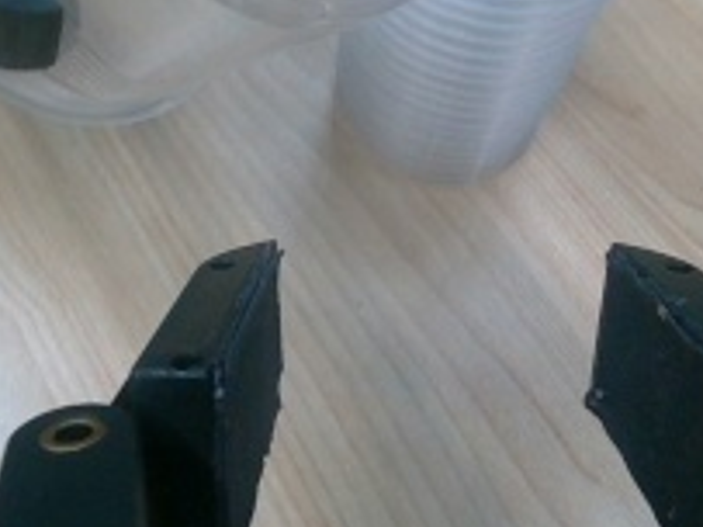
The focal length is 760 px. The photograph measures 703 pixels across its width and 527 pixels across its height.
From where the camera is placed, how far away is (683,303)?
86 millimetres

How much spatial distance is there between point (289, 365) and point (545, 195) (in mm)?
102

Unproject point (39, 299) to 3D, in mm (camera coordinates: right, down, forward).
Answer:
(-90, 11, 219)

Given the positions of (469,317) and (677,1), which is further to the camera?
(677,1)

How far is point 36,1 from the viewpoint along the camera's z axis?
0.114 meters

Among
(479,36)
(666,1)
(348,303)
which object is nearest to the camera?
(479,36)

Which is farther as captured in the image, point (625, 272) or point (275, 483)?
point (275, 483)

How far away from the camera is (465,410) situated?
218mm

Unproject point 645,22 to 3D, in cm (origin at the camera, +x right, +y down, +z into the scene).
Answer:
(11.2, -9.1, 28.4)

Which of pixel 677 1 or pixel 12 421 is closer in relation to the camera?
pixel 12 421

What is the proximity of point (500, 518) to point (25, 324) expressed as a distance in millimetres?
145

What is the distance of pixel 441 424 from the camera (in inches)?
8.51

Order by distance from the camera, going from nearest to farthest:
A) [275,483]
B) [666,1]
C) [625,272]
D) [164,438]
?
1. [164,438]
2. [625,272]
3. [275,483]
4. [666,1]

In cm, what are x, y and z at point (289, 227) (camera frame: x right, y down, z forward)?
(-1.9, -1.1, 23.6)

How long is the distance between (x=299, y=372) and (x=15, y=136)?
118 mm

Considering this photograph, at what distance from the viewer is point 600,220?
24.8 centimetres

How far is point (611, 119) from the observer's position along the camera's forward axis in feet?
0.866

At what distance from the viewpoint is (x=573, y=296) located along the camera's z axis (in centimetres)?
23.6

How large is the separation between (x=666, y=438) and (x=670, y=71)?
227 millimetres

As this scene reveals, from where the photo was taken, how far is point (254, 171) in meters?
0.243

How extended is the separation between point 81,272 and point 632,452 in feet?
0.573

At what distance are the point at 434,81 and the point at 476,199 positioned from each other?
0.190 ft

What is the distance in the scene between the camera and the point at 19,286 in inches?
8.68
